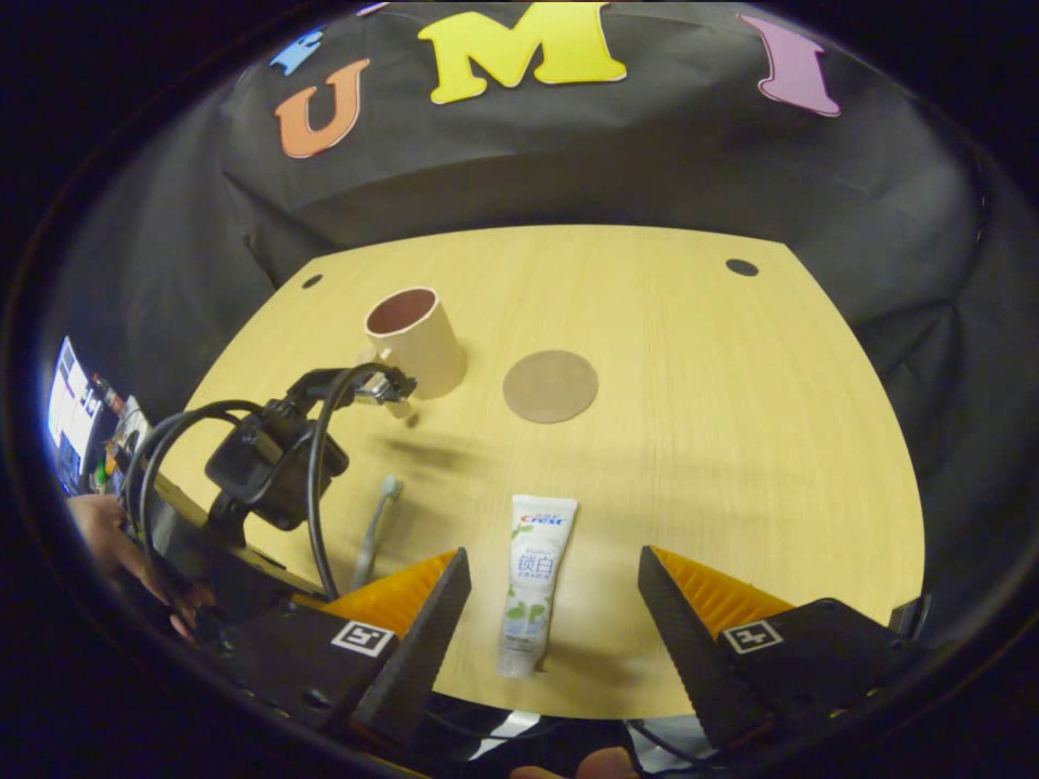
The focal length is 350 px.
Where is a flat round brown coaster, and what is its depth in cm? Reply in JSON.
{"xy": [550, 386], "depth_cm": 34.2}
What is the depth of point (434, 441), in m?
0.312
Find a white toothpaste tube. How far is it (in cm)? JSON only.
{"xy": [533, 584], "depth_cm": 20.3}
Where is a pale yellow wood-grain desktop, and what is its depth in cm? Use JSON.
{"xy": [730, 454], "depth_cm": 27.9}
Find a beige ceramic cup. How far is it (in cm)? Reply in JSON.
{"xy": [416, 341], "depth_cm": 28.7}
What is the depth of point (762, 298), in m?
0.415
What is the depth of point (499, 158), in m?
0.479
